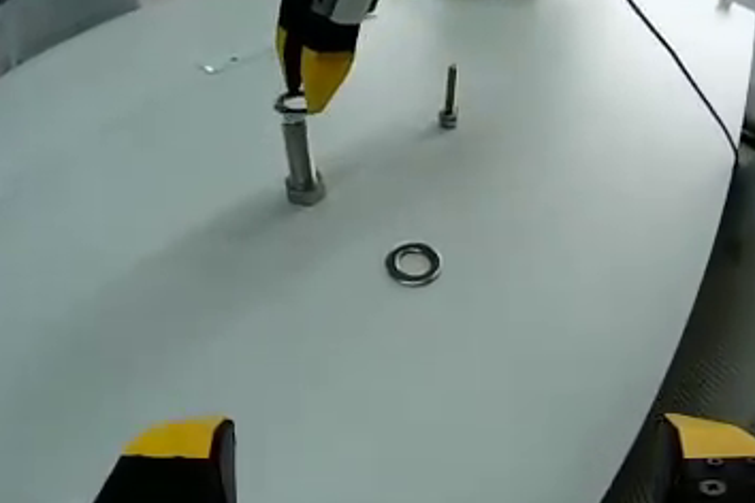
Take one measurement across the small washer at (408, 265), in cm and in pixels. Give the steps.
Actual size: about 3.4 cm
Edge pixels: (387, 265), (440, 265)
Size in the image = 440 - 387 = 53 px
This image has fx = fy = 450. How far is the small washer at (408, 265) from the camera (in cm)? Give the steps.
Distance from the camera = focal length * actual size / size in the image = 450 * 3.4 / 53 = 28.9 cm
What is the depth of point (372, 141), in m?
0.39
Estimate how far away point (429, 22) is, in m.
0.66
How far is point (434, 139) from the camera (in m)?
0.40
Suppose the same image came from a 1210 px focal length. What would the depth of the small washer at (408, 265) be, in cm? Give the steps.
Distance from the camera = focal length * actual size / size in the image = 1210 * 3.4 / 53 = 77.6 cm
